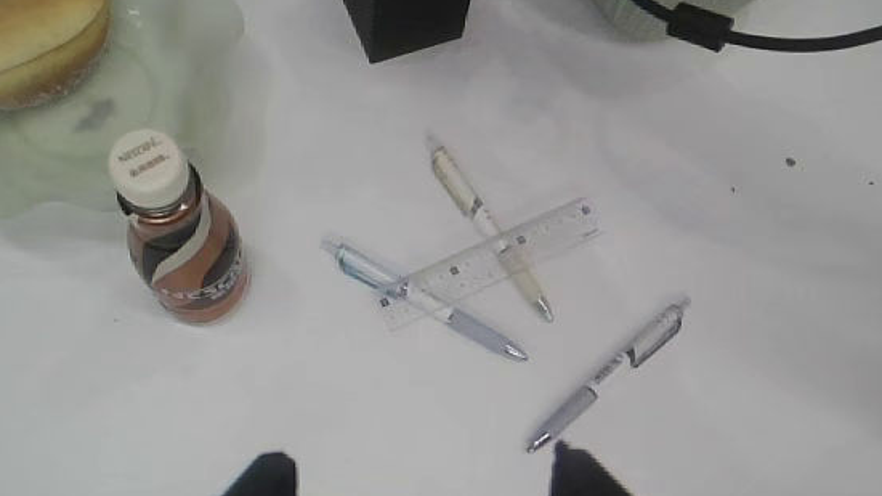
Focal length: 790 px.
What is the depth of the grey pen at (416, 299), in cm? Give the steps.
True span ≈ 14.8 cm
Edge pixels: (322, 245), (522, 360)
Apparent span = √((522 − 322)² + (360 − 245)²) = 231 px
Depth = focal length × true span ÷ apparent span = 790 × 14.8 ÷ 231 = 50.6 cm
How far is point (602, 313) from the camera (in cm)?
51.4
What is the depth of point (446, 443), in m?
0.479
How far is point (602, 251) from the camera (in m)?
0.527
